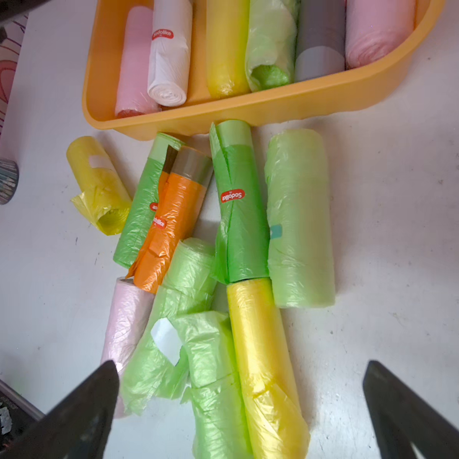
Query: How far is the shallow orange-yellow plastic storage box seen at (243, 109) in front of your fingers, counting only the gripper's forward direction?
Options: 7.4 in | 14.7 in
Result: 7.4 in
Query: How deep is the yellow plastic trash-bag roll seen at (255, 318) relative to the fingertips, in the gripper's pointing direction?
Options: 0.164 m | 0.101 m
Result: 0.101 m
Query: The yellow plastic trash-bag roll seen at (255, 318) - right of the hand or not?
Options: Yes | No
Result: Yes
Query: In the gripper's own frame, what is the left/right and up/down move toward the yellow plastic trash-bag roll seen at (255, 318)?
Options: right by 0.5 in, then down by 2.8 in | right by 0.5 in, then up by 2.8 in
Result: right by 0.5 in, then down by 2.8 in
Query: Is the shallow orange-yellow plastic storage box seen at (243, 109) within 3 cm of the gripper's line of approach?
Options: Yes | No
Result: No
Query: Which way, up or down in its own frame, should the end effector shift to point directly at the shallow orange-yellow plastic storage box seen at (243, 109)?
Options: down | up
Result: up
